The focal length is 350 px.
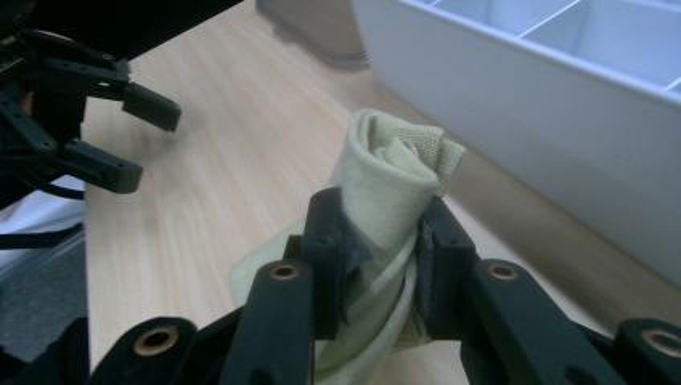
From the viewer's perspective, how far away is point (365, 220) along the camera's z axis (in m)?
0.086

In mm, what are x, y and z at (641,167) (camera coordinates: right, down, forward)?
(92, -8, 105)

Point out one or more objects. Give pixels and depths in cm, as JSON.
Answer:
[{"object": "rolled-up pale green sock", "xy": [389, 180], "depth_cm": 8.2}, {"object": "tray wall", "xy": [516, 97], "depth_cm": 13.5}]

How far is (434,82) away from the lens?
0.605 ft

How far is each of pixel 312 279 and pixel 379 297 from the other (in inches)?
0.99

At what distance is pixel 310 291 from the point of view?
0.062 metres

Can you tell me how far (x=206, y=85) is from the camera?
328mm

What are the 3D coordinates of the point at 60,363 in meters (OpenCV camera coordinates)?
(-0.234, 0.143, 0.290)

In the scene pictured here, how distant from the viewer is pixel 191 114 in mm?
304

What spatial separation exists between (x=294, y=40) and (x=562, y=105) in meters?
0.276

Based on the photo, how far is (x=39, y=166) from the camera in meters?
0.190

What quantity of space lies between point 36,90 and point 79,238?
1.309 metres

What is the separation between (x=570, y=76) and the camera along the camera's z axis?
0.350ft

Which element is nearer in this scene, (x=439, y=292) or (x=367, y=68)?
(x=439, y=292)

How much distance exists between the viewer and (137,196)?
25.6cm

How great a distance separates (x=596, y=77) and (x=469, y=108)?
0.072 metres

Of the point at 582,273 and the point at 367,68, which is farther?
the point at 367,68

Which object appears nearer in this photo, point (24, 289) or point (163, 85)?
point (163, 85)
